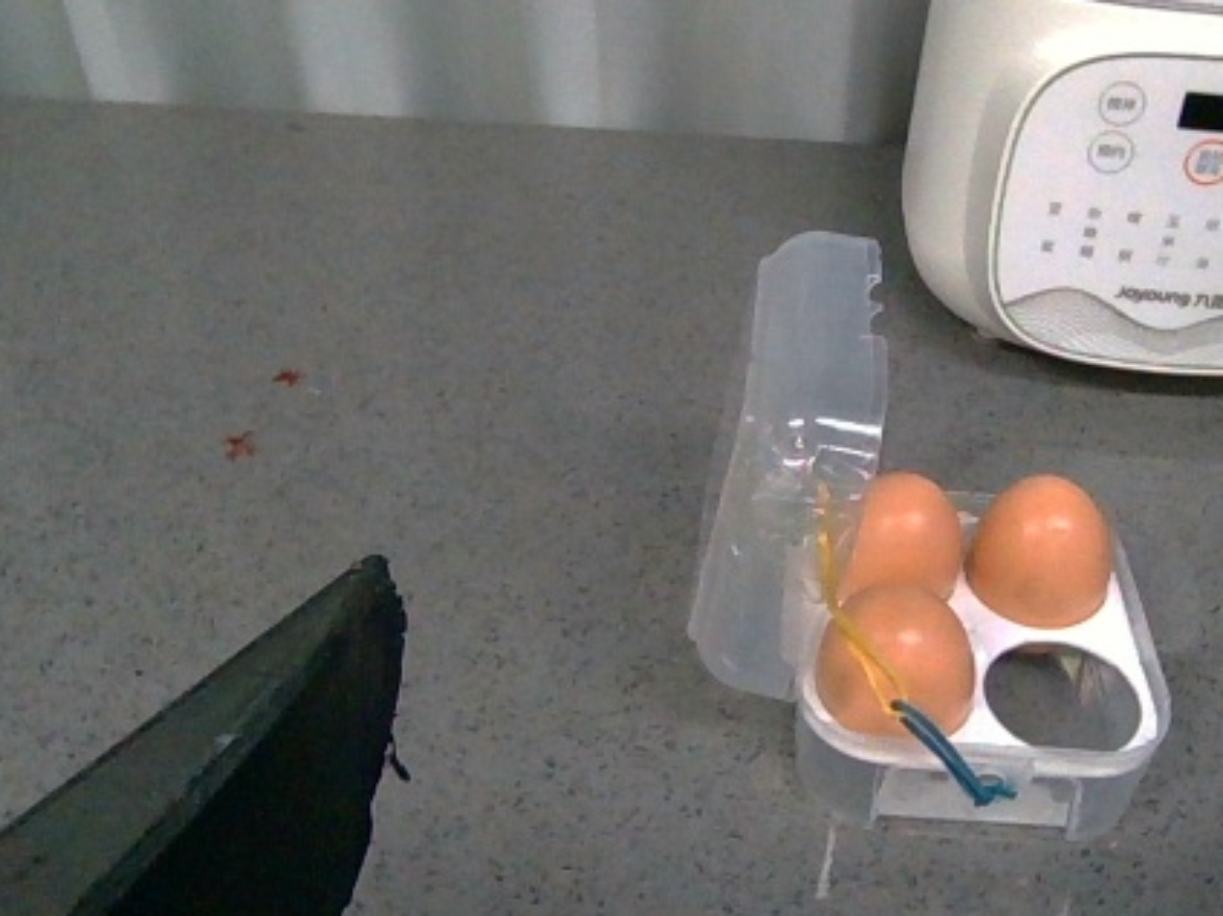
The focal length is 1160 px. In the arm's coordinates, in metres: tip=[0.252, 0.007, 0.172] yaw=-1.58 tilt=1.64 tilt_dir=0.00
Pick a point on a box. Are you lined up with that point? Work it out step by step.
Box: pixel (1088, 732)
Where the gripper would land if it went straight down: below the picture
Offset right in the picture ≈ 0.082 m
Offset up in the picture ≈ 0.151 m
Picture right, in the arm's axes = (cos(yaw), sin(yaw)) = (cos(-1.58), sin(-1.58)) = (-0.009, -1.000)
Picture up, in the arm's axes = (-sin(yaw), cos(yaw)) = (1.000, -0.009)
Move = offset right * picture right + offset up * picture up = 0.082 * (-0.009, -1.000) + 0.151 * (1.000, -0.009) = (0.150, -0.083) m
Goal = tip + move = (0.252, 0.007) + (0.150, -0.083) = (0.402, -0.076) m
Length of the move = sqrt(0.150^2 + (-0.083)^2) = 0.171 m
Lined up (within 0.02 m)? 0.171 >= 0.02, so no
